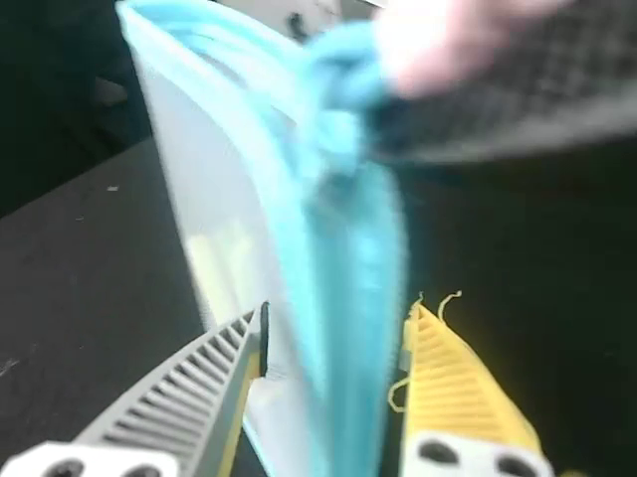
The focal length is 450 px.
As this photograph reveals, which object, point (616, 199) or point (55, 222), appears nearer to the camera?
point (616, 199)

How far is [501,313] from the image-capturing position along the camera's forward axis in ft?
0.898

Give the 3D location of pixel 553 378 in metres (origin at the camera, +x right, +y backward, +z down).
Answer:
(0.132, -0.244, 0.078)

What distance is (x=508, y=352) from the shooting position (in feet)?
0.846

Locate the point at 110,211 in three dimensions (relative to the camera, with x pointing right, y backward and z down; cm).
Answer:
(-19.4, -44.9, -2.1)

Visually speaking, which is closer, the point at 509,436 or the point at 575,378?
the point at 509,436

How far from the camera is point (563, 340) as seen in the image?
255 millimetres

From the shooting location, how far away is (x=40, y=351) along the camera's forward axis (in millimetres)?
357

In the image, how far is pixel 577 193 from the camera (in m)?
0.307

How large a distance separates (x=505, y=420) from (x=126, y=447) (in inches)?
2.69

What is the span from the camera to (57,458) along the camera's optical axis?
0.070m

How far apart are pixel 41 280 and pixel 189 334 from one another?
7.12 inches

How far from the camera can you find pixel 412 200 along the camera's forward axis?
13.67 inches

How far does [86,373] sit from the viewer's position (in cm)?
33.1

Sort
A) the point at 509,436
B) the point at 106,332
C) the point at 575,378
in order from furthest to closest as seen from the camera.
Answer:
the point at 106,332, the point at 575,378, the point at 509,436

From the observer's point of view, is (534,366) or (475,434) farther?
(534,366)

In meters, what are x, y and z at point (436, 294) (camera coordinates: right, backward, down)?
(0.083, -0.292, 0.040)

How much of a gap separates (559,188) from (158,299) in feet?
1.002

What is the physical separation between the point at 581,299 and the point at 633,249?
0.047 meters

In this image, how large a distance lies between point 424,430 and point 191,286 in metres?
0.295

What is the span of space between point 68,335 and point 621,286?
15.26 inches

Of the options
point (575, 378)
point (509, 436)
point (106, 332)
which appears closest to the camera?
point (509, 436)

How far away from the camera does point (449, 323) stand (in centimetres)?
27.7
